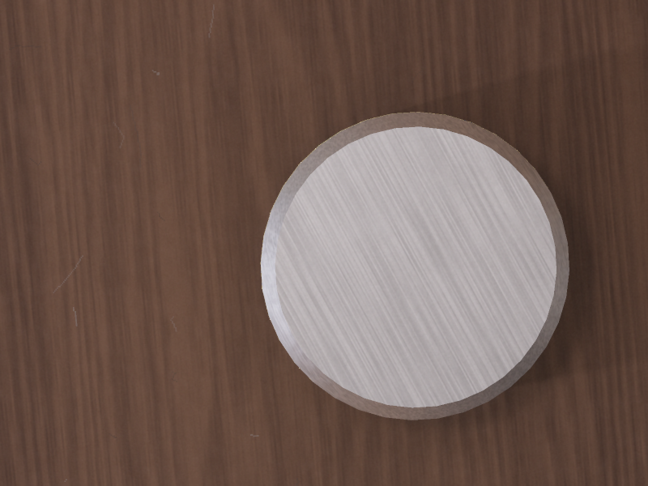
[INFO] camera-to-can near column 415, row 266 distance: 544 millimetres
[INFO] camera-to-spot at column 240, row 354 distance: 580 millimetres
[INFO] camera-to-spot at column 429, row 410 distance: 547 millimetres
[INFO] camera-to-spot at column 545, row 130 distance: 577 millimetres
